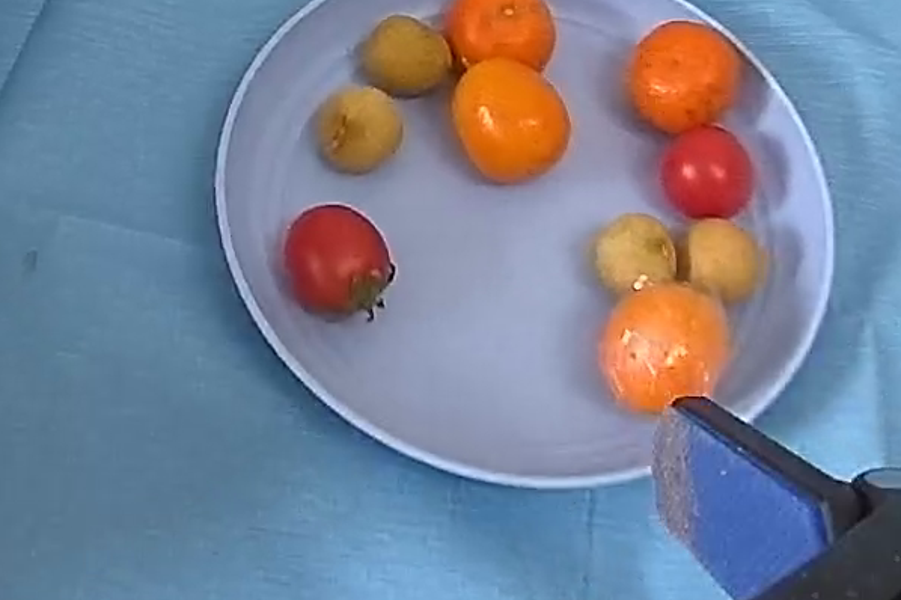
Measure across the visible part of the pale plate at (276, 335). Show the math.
True span ~ 12.3 cm
Edge pixels: (215, 176), (601, 228)
Span in pixels = sqrt((601 - 215)**2 + (228 - 176)**2) = 389 px
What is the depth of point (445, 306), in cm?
33.4
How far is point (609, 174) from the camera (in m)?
0.359
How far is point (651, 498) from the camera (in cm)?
29.8
